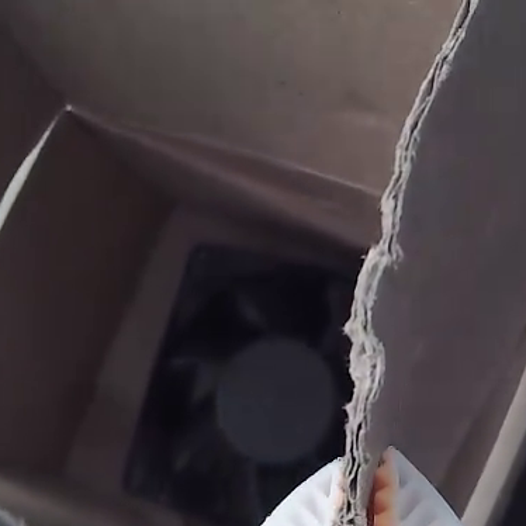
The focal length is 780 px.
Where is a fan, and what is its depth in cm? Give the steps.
Location: (260, 398)
Opposite edges: (218, 525), (284, 262)
Size in pixels = √((284 - 218)² + (525 - 262)²) = 271 px
True size ≈ 10.0 cm
Distance from the camera = focal length × true size / size in pixels = 780 × 10.0 / 271 = 28.8 cm
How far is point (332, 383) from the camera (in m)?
0.271
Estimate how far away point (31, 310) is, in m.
0.248
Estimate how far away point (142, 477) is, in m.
0.284
